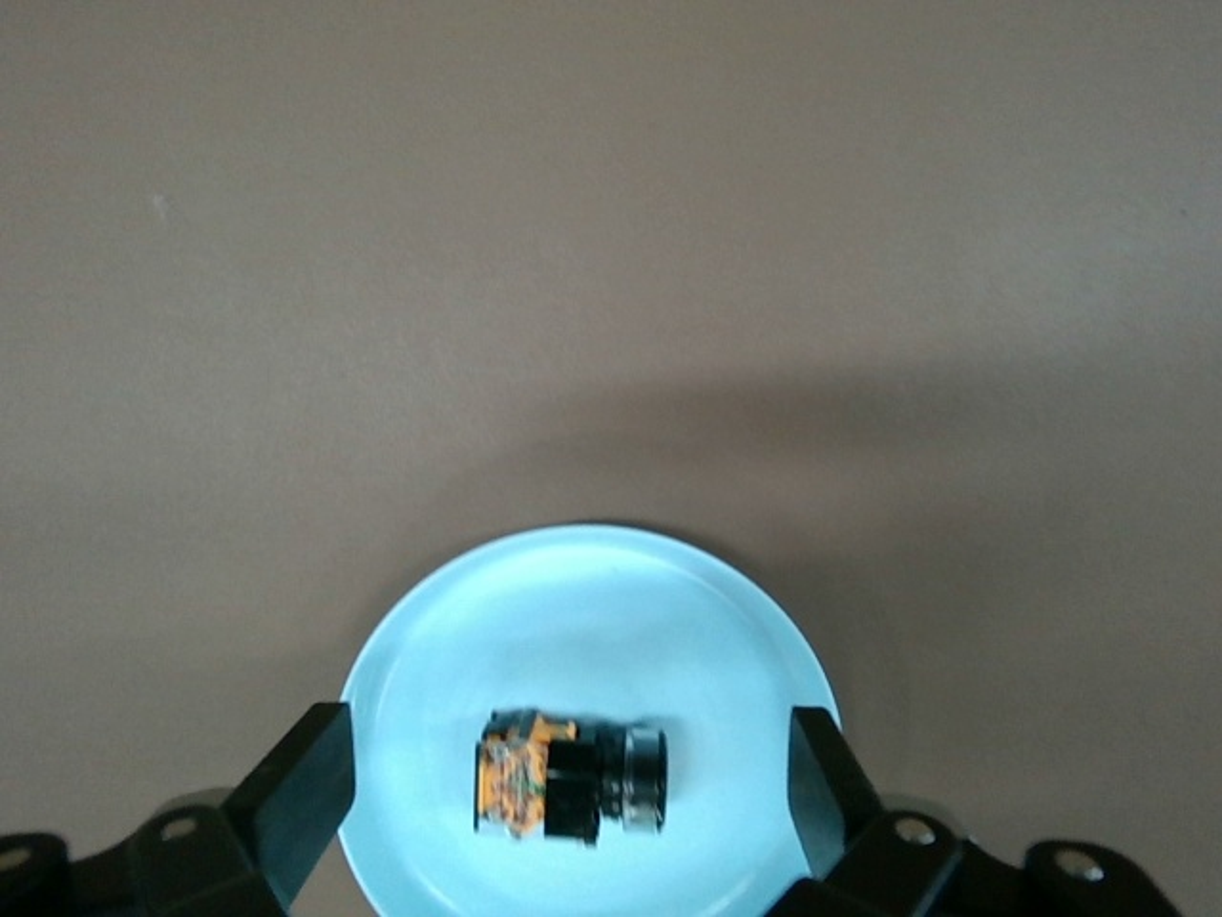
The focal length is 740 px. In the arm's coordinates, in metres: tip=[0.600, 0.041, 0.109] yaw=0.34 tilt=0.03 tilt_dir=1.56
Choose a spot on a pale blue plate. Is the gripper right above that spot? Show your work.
Pale blue plate: at (613, 621)
Spot straight below the gripper: (586, 616)
Gap right in the image ≈ 0.010 m
Gap up in the image ≈ -0.002 m
Image right, in the arm's axes = (cos(yaw), sin(yaw)) = (cos(0.34), sin(0.34)) = (0.943, 0.333)
Image up, in the arm's axes = (-sin(yaw), cos(yaw)) = (-0.333, 0.943)
Move = gap right × image right + gap up × image up = 0.010 × (0.943, 0.333) + (-0.002) × (-0.333, 0.943) = (0.010, 0.001) m
Goal = tip + move = (0.600, 0.041) + (0.010, 0.001) = (0.610, 0.042) m
Distance to move = √(0.010² + 0.001²) = 0.010 m
Lined up (within 0.02 m)? 0.010 < 0.02, so yes
